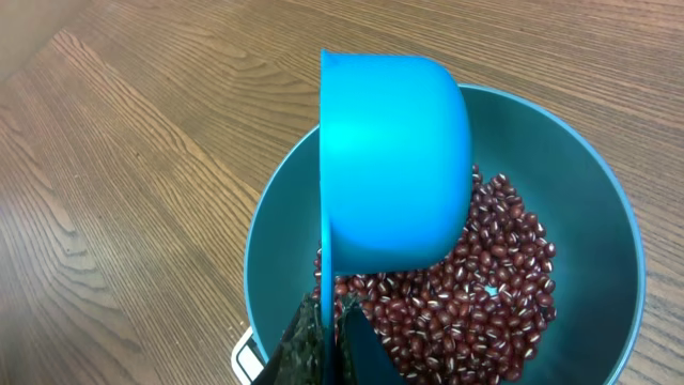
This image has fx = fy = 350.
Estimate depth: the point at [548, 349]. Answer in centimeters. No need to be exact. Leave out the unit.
16
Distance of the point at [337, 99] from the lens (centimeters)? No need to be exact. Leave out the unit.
10
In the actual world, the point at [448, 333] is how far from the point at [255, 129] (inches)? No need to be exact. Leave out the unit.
11
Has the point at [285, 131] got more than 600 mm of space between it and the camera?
no
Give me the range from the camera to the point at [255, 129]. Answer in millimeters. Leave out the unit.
361
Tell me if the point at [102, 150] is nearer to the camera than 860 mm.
yes
